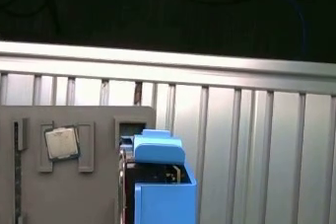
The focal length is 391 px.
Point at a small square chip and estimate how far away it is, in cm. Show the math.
Position in the image: (60, 141)
Edge pixels: (59, 127), (64, 158)
Apparent span = √((64 - 59)² + (158 - 127)²) = 31 px
Physical span ≈ 3.5 cm
Distance = focal length · physical span / apparent span = 391 · 3.5 / 31 = 44.1 cm
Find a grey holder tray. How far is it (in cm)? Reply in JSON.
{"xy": [38, 219], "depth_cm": 44.9}
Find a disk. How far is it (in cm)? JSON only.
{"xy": [162, 198], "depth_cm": 12.5}
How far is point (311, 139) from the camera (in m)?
0.468
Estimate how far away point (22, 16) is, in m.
1.290
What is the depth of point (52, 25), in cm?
129.2
